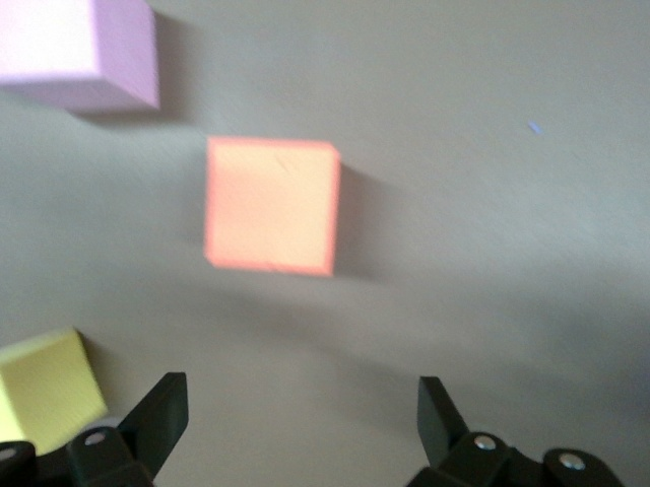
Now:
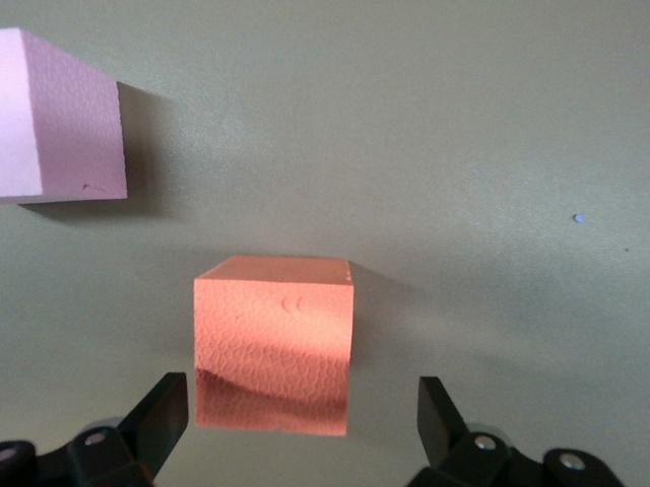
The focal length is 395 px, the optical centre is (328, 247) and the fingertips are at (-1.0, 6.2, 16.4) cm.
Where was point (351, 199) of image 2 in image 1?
[344, 107]
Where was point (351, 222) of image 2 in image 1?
[343, 126]
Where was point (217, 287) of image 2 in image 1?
[231, 149]
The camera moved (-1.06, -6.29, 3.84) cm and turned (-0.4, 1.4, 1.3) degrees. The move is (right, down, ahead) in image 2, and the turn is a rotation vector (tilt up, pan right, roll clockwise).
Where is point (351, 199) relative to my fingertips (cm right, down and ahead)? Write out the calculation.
In image 1: (344, 107)
Lens distortion: small
Without the rotation = (344, 107) rotated by (0.4, -1.4, -1.3) degrees = (331, 104)
Parallax in y = 104 - 199 = -95 px
Pixels from centre = 104 - 247 = -143 px
Depth = (focal length * move down - pixels from centre * move ahead) / parallax = (395 * (-6.29) - (-143) * 3.84) / (-95) = (-2484.55 - (-549.12)) / (-95) = -1935.43 / (-95) = 20.4 cm
Right of the camera = (x - centre x) * depth / focal length = (351 - 328) * 20.4 / 395 = 1.2 cm
Down from the camera = (y - centre y) * depth / focal length = (199 - 247) * 20.4 / 395 = -2.5 cm
From the fingertips = (right, down, depth) - fingertips = (1.2, -2.5, 20.4) - (-1.0, 6.2, 16.4) = (2.2, -8.7, 4.0) cm
Would the fingertips close on that exact spot? no
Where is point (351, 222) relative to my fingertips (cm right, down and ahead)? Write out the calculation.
In image 1: (343, 126)
Lens distortion: small
Without the rotation = (343, 126) rotated by (0.4, -1.4, -1.3) degrees = (331, 123)
Parallax in y = 123 - 222 = -99 px
Pixels from centre = 123 - 247 = -124 px
Depth = (focal length * move down - pixels from centre * move ahead) / parallax = (395 * (-6.29) - (-124) * 3.84) / (-99) = (-2484.55 - (-476.16)) / (-99) = -2008.39 / (-99) = 20.3 cm
Right of the camera = (x - centre x) * depth / focal length = (351 - 328) * 20.3 / 395 = 1.2 cm
Down from the camera = (y - centre y) * depth / focal length = (222 - 247) * 20.3 / 395 = -1.3 cm
From the fingertips = (right, down, depth) - fingertips = (1.2, -1.3, 20.3) - (-1.0, 6.2, 16.4) = (2.2, -7.5, 3.9) cm
Would the fingertips close on that exact spot? no
